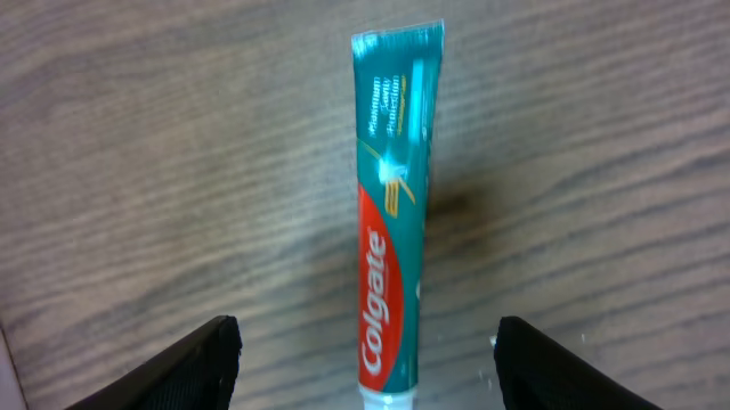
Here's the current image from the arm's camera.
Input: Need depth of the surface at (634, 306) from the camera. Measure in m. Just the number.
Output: 0.133
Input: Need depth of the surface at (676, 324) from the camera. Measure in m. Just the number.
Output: 0.131
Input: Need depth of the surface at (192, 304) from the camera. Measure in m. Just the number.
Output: 0.157
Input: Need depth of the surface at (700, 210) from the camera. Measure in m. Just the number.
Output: 0.128
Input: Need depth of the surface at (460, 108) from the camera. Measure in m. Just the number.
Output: 0.137
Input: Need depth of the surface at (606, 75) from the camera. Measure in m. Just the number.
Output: 0.129
